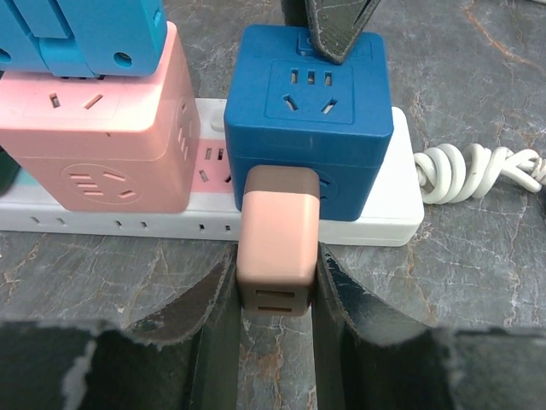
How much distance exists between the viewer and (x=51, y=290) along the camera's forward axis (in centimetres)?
18.5

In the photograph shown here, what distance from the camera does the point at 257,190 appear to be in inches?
5.08

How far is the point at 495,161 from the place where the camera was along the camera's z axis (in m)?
0.19

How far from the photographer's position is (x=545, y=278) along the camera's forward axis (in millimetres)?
189

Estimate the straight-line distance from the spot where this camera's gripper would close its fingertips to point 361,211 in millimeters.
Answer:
43

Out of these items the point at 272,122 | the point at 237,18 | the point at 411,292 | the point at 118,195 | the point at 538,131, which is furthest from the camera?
the point at 237,18

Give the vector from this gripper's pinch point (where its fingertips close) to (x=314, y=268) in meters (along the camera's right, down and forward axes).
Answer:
(0.011, 0.001, -0.032)

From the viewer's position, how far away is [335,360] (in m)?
0.07

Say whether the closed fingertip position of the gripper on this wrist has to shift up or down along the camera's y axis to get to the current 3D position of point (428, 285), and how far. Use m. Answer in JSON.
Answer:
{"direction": "down", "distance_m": 0.022}

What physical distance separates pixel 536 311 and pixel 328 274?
0.461 feet

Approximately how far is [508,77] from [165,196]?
26.8 centimetres

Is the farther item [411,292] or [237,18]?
[237,18]

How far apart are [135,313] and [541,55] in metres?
0.35

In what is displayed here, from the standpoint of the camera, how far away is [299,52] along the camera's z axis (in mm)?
142

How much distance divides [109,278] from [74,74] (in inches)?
4.04

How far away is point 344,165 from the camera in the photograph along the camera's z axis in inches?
5.37

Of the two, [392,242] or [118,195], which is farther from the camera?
[392,242]

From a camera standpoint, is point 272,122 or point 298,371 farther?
point 298,371

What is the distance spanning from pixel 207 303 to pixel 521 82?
0.29 m

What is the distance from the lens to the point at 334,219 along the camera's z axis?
0.17m

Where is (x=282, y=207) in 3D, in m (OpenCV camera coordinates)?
(0.003, 0.001, 0.126)

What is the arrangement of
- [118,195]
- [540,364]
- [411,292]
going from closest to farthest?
1. [540,364]
2. [118,195]
3. [411,292]

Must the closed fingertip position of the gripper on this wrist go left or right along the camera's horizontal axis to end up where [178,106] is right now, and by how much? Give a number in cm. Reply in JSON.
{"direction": "left", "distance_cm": 4.1}

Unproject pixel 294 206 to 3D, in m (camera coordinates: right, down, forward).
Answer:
(0.007, 0.000, 0.125)

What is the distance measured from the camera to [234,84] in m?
0.13

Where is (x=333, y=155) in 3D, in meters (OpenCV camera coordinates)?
(0.022, -0.018, 0.132)

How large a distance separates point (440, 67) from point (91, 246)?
10.62 inches
